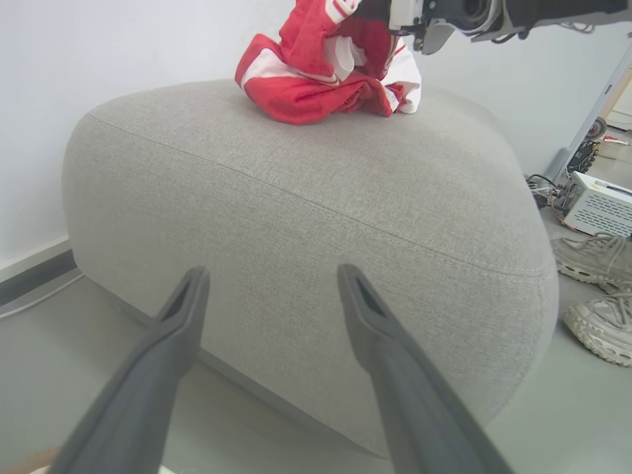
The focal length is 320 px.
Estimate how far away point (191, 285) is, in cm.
9.5
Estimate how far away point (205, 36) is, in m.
0.655
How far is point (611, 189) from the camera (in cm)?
108.8
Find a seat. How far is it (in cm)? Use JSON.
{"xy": [286, 216], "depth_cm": 27.7}
